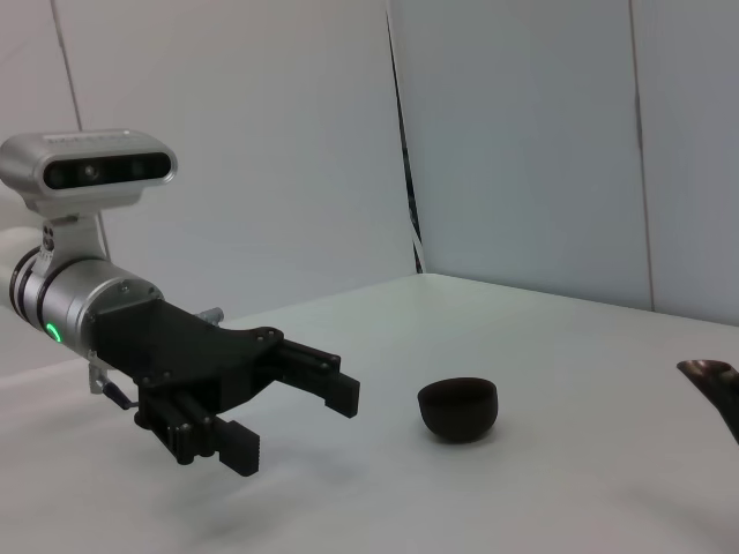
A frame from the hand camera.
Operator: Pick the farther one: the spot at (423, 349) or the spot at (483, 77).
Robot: the spot at (483, 77)
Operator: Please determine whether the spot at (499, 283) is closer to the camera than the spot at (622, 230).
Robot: no
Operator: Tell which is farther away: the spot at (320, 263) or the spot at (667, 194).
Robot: the spot at (320, 263)
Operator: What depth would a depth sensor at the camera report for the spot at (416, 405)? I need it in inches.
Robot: roughly 20.2 inches
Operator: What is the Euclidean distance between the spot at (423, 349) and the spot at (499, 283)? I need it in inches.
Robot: roughly 9.7 inches
